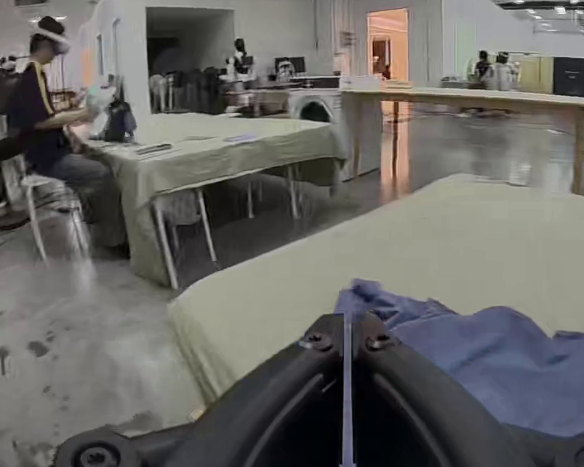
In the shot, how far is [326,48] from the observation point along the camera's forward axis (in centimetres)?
701.7

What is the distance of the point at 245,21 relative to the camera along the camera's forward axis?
6272 millimetres

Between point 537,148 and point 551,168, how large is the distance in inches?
39.26

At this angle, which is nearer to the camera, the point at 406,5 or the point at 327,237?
the point at 327,237

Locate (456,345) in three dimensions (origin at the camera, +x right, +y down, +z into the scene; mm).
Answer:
(221, 165, 448)

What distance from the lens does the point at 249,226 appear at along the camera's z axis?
210.3 cm

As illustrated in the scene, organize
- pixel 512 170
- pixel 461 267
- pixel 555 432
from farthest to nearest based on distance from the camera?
1. pixel 512 170
2. pixel 461 267
3. pixel 555 432

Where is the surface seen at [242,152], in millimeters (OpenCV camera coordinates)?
(-231, -364, 1589)

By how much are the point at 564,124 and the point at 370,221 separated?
6.141 m

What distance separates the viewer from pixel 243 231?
6.684 feet

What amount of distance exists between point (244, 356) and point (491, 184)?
106.4 cm

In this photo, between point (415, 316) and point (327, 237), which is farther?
point (327, 237)

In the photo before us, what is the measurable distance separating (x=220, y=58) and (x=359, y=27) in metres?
3.290

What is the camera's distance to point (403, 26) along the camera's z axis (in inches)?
249.81

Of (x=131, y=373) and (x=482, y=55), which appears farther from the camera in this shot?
(x=482, y=55)

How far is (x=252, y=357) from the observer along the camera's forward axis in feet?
1.717

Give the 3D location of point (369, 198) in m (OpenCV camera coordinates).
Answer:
(0.540, -0.244, 2.437)

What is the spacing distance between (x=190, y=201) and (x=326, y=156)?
829 mm

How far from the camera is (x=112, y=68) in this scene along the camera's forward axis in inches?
226.16

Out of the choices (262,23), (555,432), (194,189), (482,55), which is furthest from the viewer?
(262,23)

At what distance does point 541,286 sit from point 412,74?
7.240 meters

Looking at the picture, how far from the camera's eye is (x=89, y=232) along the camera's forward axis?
7.063 ft

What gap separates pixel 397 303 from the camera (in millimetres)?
566
